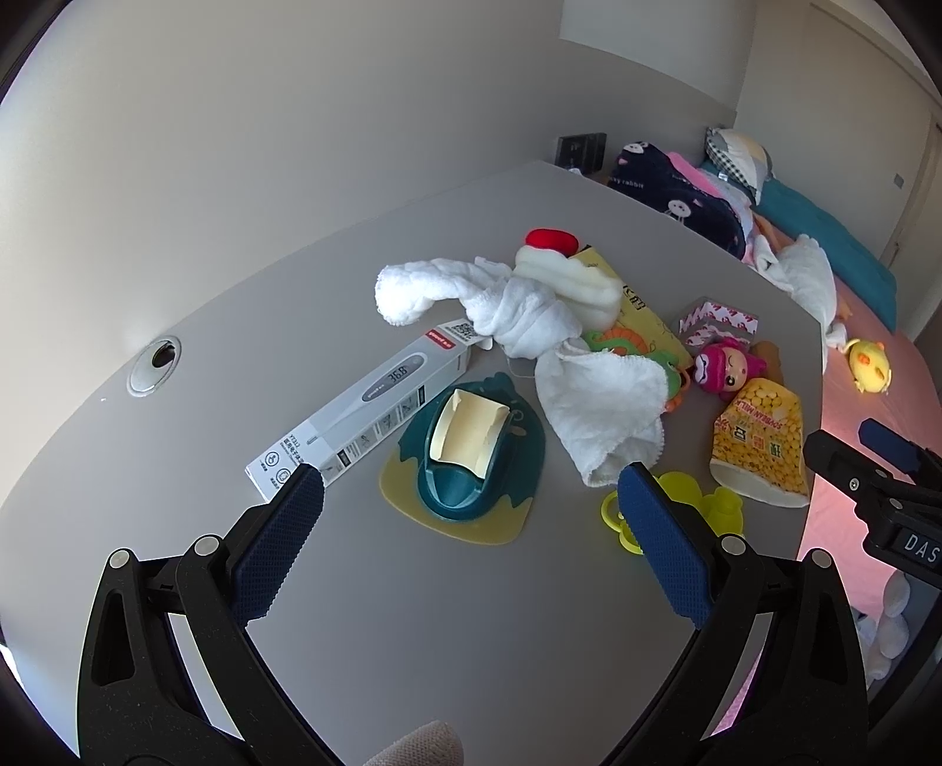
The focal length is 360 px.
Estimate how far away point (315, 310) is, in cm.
25.9
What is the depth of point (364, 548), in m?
0.159
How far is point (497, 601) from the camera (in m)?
0.147
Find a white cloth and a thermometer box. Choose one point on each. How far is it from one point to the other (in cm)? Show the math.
White cloth: pixel (603, 402), depth ≈ 18.7 cm
Thermometer box: pixel (348, 426), depth ≈ 17.2 cm
Difference in the image plane ≈ 13.3 cm
Depth difference = 18.7 - 17.2 = 1.5 cm
Straight-line distance = √(difference in the image plane² + depth difference²) = √(13.3² + 1.5²) = 13.4 cm
